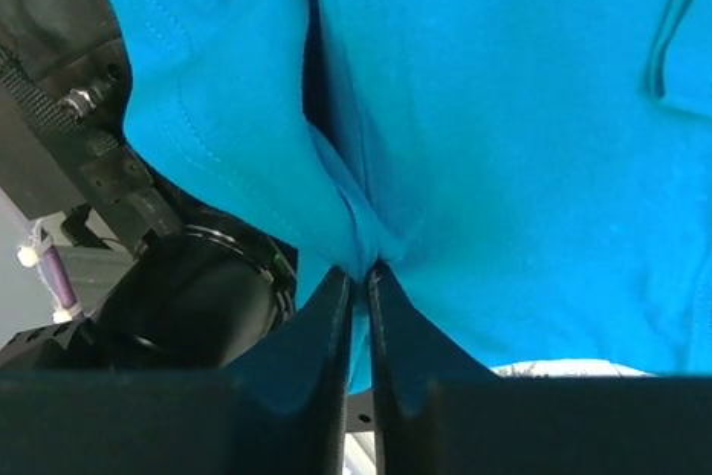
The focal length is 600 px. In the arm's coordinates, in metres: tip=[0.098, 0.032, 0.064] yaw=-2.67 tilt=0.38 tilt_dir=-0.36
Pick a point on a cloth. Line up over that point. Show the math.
Cloth: pixel (581, 25)
Spot straight below the gripper: (393, 191)
Gap right in the image ≈ 0.045 m
Gap up in the image ≈ 0.050 m
Image right, in the arm's axes = (cos(yaw), sin(yaw)) = (cos(-2.67), sin(-2.67)) = (-0.891, -0.454)
Image up, in the arm's axes = (-sin(yaw), cos(yaw)) = (0.454, -0.891)
Move = gap right · image right + gap up · image up = 0.045 · (-0.891, -0.454) + 0.050 · (0.454, -0.891) = (-0.017, -0.065) m
Target = tip + move = (0.098, 0.032) + (-0.017, -0.065) = (0.081, -0.033) m
Length of the move = √((-0.017)² + (-0.065)²) = 0.067 m
Lined up to begin with (within 0.02 m)? 0.067 ≥ 0.02, so no
